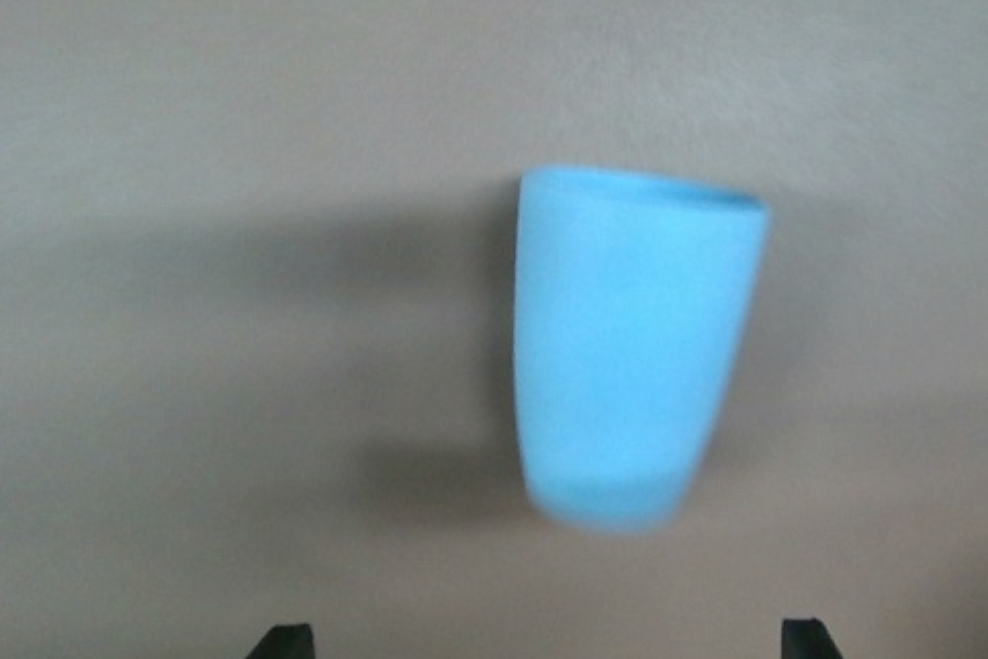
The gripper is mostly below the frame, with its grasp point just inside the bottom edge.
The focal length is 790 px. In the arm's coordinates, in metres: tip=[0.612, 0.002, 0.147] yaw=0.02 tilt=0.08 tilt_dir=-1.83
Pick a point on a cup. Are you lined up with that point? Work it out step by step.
Cup: at (635, 262)
Where the gripper would land: (571, 479)
Error right in the image ≈ 0.020 m
Error up in the image ≈ 0.070 m
Image right, in the arm's axes = (cos(yaw), sin(yaw)) = (cos(0.02), sin(0.02)) = (1.000, 0.020)
Image up, in the arm's axes = (-sin(yaw), cos(yaw)) = (-0.020, 1.000)
Move = error right × image right + error up × image up = 0.020 × (1.000, 0.020) + 0.070 × (-0.020, 1.000) = (0.019, 0.070) m
Target = tip + move = (0.612, 0.002) + (0.019, 0.070) = (0.631, 0.072) m
Distance to move = √(0.019² + 0.070²) = 0.073 m
Lined up (within 0.02 m)? 0.073 ≥ 0.02, so no
